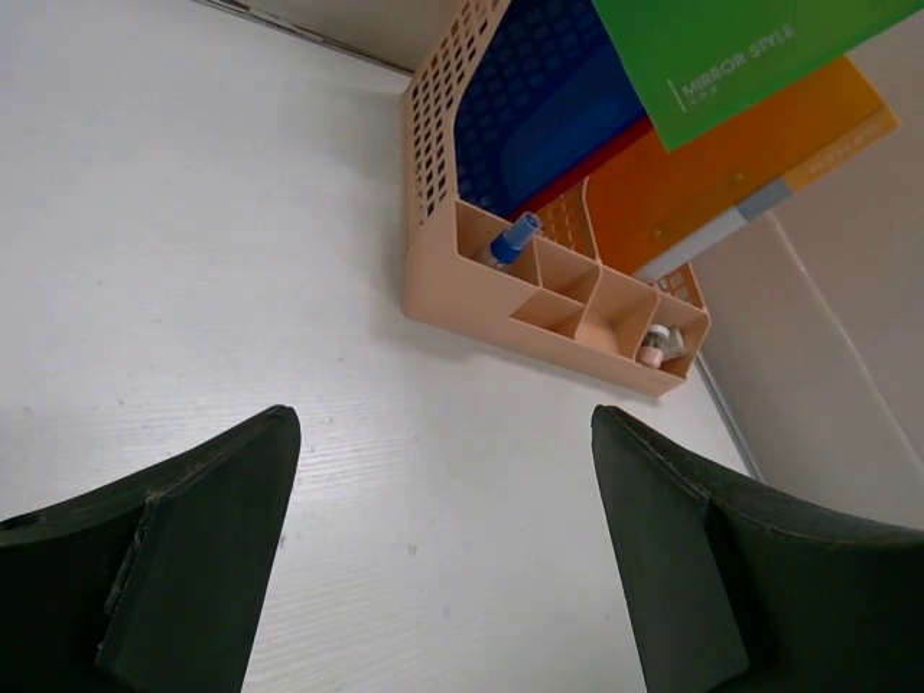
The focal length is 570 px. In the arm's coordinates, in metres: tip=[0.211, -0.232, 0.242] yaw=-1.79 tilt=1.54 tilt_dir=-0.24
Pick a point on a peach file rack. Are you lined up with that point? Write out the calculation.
Peach file rack: pixel (566, 311)
Spot straight below the gripper: (225, 601)
Gap right in the picture ≈ 0.229 m
Gap up in the picture ≈ 0.270 m
Picture right, in the arm's axes = (cos(yaw), sin(yaw)) = (cos(-1.79), sin(-1.79)) = (-0.217, -0.976)
Picture up, in the arm's axes = (-sin(yaw), cos(yaw)) = (0.976, -0.217)
Move = gap right × picture right + gap up × picture up = 0.229 × (-0.217, -0.976) + 0.270 × (0.976, -0.217) = (0.214, -0.282) m
Goal = tip + move = (0.211, -0.232) + (0.214, -0.282) = (0.425, -0.514) m
Length of the move = √(0.214² + (-0.282)²) = 0.354 m
Lined up (within 0.02 m)? 0.354 ≥ 0.02, so no
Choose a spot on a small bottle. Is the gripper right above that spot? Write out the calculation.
Small bottle: pixel (506, 249)
Spot straight below the gripper: (225, 601)
Gap right in the picture ≈ 0.126 m
Gap up in the picture ≈ 0.253 m
Picture right, in the arm's axes = (cos(yaw), sin(yaw)) = (cos(-1.79), sin(-1.79)) = (-0.217, -0.976)
Picture up, in the arm's axes = (-sin(yaw), cos(yaw)) = (0.976, -0.217)
Move = gap right × picture right + gap up × picture up = 0.126 × (-0.217, -0.976) + 0.253 × (0.976, -0.217) = (0.220, -0.178) m
Goal = tip + move = (0.211, -0.232) + (0.220, -0.178) = (0.431, -0.410) m
Length of the move = √(0.220² + (-0.178)²) = 0.283 m
Lined up (within 0.02 m)? 0.283 ≥ 0.02, so no
